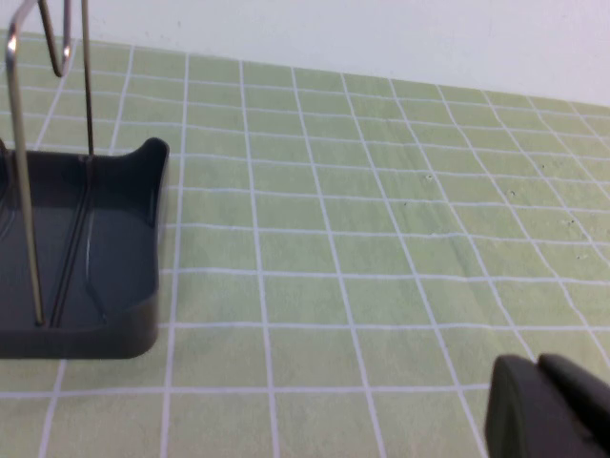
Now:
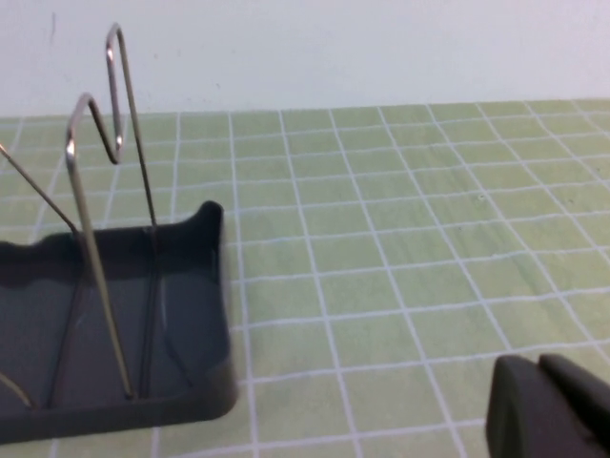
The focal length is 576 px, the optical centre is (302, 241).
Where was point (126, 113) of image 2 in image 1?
[77, 36]
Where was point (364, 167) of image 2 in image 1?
[319, 131]
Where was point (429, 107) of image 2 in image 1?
[391, 82]
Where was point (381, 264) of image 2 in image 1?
[323, 228]
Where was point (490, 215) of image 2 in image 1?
[435, 195]
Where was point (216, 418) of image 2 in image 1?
[131, 357]
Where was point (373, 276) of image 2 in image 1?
[312, 238]
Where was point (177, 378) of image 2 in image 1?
[96, 313]
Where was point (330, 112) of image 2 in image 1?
[292, 70]
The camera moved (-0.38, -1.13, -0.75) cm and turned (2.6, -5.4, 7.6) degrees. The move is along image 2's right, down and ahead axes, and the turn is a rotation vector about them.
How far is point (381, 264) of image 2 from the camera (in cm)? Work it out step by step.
Match in image 1: (323, 228)
Lens distortion: small
Corrected for the turn = (323, 228) rotated by (-2.6, 5.4, -7.6) degrees = (377, 248)
Parallax in y = 248 - 264 = -16 px
Pixels from centre = 248 - 241 = 7 px
Depth = (focal length * move down - pixels from centre * move ahead) / parallax = (576 * (-1.13) - 7 * (-0.75)) / (-16) = (-650.88 - (-5.25)) / (-16) = -645.63 / (-16) = 40.4 cm
